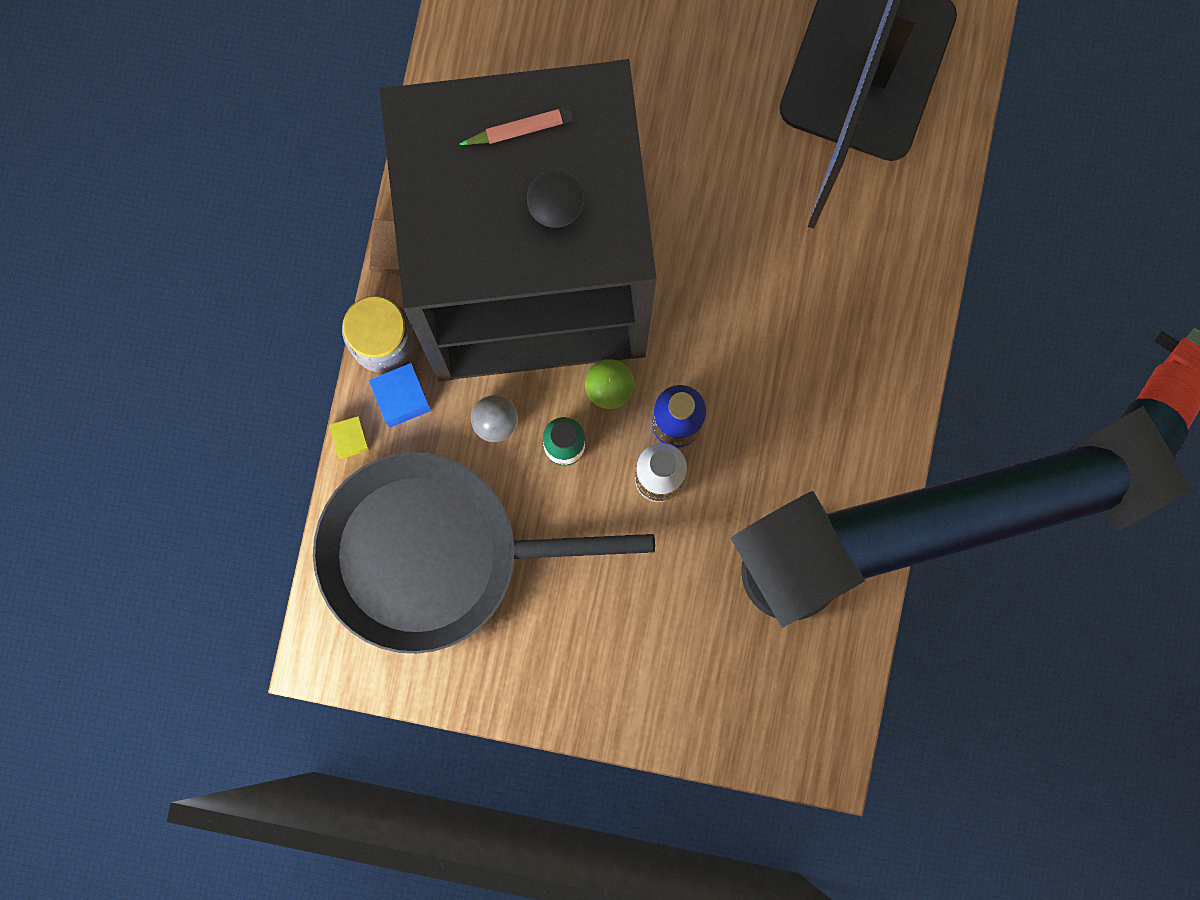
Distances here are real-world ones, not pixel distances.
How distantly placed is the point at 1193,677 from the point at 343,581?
1.422m

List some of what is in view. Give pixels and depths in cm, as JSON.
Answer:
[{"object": "jar", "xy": [378, 333], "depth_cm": 267.5}, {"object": "pan", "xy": [426, 552], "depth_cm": 275.2}]

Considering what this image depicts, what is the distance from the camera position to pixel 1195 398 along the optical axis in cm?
236.5

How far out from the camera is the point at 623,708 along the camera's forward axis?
2.735 m

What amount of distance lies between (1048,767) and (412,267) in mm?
1602

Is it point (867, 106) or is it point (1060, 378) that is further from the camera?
point (1060, 378)

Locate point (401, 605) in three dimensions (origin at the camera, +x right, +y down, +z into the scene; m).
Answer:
(-0.239, 0.187, 2.744)

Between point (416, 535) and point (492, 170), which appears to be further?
point (416, 535)

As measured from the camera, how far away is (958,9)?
283.4cm

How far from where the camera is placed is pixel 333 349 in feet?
11.560

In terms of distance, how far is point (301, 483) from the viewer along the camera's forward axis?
11.482ft

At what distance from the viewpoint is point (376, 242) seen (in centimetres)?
276.9

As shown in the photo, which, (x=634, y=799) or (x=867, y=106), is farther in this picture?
(x=634, y=799)

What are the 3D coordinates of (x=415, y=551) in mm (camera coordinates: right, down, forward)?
(-223, 122, 2752)

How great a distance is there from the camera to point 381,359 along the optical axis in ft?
8.824

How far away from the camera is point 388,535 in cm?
275.4

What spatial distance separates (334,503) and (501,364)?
26.2 cm

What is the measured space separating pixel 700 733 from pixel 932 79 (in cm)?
85.1
